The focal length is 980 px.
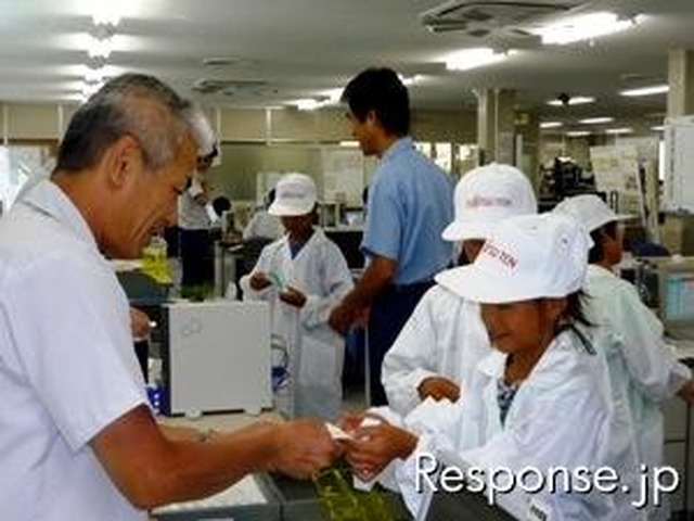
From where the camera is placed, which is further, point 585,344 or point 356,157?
point 356,157

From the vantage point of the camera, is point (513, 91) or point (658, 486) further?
point (513, 91)

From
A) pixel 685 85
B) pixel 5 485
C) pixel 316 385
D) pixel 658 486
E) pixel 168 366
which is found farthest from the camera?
pixel 685 85

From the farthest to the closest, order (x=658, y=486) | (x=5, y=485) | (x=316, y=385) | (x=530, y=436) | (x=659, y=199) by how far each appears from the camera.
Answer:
1. (x=659, y=199)
2. (x=316, y=385)
3. (x=658, y=486)
4. (x=530, y=436)
5. (x=5, y=485)

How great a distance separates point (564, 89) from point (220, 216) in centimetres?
595

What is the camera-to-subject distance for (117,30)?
332 inches

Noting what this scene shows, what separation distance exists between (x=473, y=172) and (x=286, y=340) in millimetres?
1855

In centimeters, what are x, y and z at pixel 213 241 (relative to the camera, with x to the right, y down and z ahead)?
(-126, -18, 923)

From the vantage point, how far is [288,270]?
448cm

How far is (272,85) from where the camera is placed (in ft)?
42.6

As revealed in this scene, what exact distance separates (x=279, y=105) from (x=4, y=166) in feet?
14.5

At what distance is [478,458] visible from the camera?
5.68ft

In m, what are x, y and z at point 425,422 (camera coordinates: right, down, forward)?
(0.16, 0.34, 2.04)

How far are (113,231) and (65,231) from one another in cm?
11

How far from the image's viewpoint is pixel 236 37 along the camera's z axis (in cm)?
879

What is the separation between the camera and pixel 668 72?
418 inches

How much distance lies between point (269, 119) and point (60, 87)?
420 cm

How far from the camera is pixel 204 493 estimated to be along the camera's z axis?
1337 mm

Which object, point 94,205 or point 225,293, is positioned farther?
point 225,293

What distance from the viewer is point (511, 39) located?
9.22 m

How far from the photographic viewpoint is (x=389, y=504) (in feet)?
6.40

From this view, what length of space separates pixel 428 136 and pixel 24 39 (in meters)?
9.39

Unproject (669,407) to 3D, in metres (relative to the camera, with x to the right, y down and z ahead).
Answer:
(1.40, 0.64, 4.27)
